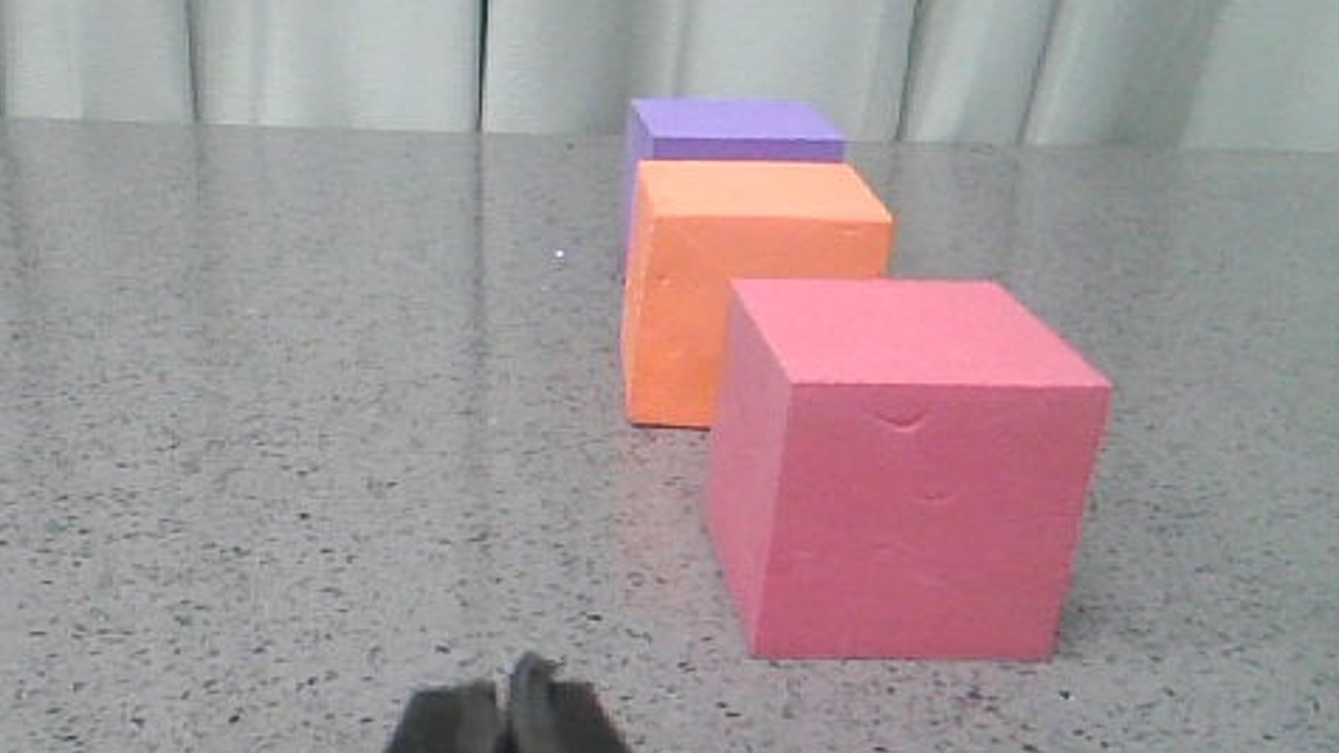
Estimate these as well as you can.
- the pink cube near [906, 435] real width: 8 centimetres
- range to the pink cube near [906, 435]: 26 centimetres
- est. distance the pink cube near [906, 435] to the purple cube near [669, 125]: 22 centimetres
